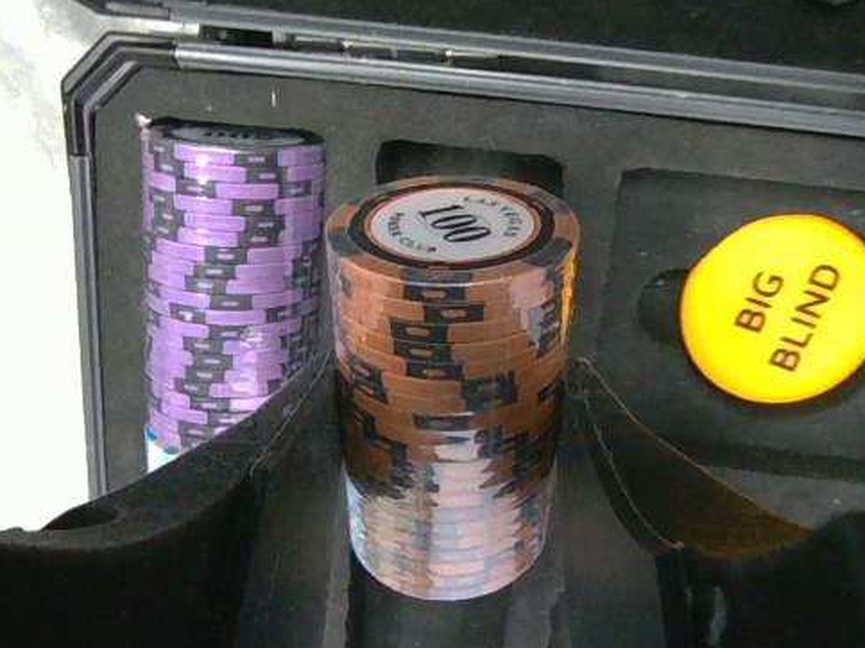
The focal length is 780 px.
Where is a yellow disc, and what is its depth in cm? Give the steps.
Pixel: (783, 299)
Opposite edges: (712, 380), (857, 236)
Span in the image = √((857 - 712)² + (380 - 236)²) = 204 px
Physical span ≈ 4.8 cm
Depth = focal length · physical span / span in the image = 780 · 4.8 / 204 = 18.4 cm
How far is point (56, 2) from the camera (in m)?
0.21
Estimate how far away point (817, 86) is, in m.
0.15
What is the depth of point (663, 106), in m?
0.16
